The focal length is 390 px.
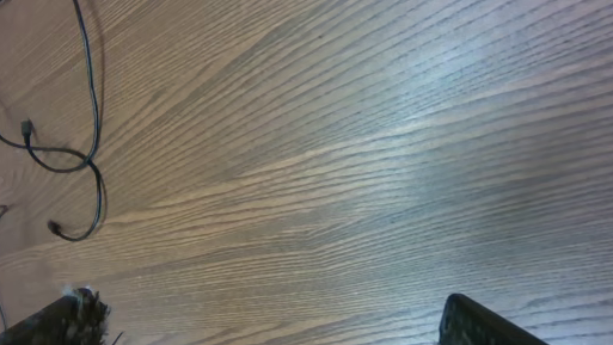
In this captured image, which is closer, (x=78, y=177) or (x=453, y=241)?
(x=453, y=241)

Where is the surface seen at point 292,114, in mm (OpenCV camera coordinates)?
(-14, -56, 369)

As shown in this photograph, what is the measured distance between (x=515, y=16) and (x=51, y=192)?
593 millimetres

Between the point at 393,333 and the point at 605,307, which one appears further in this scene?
the point at 393,333

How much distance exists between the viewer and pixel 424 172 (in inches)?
13.07

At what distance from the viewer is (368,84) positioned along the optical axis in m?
0.34

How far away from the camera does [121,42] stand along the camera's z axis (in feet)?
1.43

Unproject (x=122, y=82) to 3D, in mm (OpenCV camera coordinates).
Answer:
(-220, -107, 446)

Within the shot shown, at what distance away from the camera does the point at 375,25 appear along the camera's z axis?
1.073 feet

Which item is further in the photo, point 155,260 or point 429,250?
point 155,260

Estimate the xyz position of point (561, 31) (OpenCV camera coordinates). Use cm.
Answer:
(17.6, -9.8, 28.1)

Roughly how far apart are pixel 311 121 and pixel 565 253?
22.6 cm

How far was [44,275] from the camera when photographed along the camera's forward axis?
1.882ft

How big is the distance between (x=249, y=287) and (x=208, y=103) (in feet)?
0.67

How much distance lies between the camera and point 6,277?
2.041 ft

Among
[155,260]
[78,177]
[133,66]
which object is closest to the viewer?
[133,66]

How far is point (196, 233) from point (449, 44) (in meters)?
0.32

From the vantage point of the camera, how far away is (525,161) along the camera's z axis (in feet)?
0.99

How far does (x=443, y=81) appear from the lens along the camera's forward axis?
31.5cm

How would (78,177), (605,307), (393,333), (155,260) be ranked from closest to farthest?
(605,307) → (393,333) → (155,260) → (78,177)

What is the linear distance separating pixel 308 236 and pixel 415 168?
0.400ft

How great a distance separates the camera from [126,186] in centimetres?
47.3

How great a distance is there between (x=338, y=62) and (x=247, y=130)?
113mm
